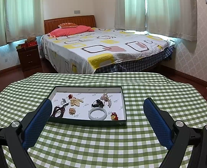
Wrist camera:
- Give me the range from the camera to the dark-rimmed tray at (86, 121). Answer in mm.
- roughly 384mm
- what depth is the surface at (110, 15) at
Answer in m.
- roughly 2.341m
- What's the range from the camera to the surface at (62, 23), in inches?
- roughly 93.2in
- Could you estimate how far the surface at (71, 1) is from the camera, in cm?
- roughly 230.3cm
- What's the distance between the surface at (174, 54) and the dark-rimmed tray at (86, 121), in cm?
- roughly 175.9cm
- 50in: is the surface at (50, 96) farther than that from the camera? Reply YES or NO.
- NO
